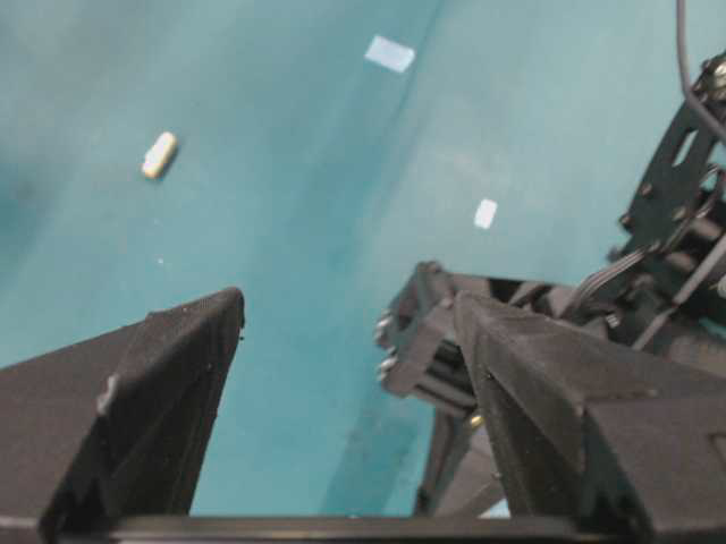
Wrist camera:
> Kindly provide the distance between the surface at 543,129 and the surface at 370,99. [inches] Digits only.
4.7
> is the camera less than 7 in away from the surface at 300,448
no
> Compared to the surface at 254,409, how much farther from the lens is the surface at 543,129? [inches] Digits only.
4.1
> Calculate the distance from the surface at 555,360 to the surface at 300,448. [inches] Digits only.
11.5
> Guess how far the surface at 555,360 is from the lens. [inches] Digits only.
3.9
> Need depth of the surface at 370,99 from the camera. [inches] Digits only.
17.5
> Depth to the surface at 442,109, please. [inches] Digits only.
18.1
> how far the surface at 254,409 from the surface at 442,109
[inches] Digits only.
8.6
